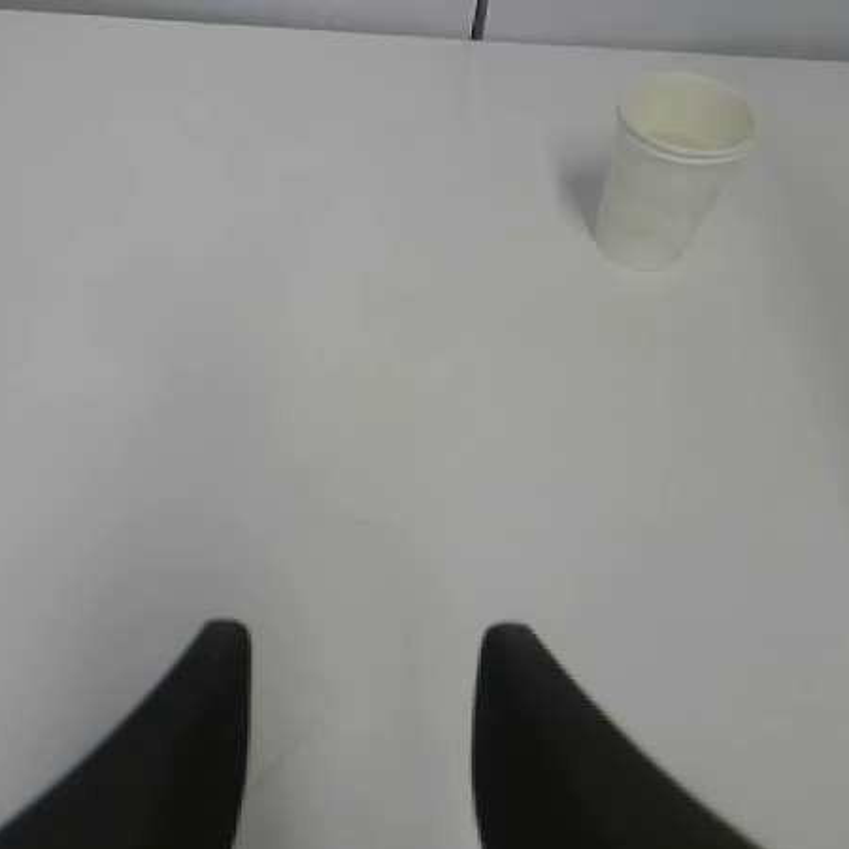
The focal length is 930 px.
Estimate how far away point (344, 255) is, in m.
0.517
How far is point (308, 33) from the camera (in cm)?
67.0
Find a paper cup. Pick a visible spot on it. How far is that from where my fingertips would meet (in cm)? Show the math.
Where the fingertips would meet: pixel (372, 666), depth ≈ 12.0 cm
Paper cup: pixel (714, 114), depth ≈ 50.2 cm
Forward = object depth - fingertip depth = 50.2 - 12.0 = 38.2 cm
Right of the fingertips ≈ 19.1 cm
Down from the fingertips ≈ -19.7 cm
Total distance = sqrt(forward^2 + right^2 + down^2) = sqrt(38.2^2 + 19.1^2 + (-19.7)^2) = 47.0 cm
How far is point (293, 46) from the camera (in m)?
0.658
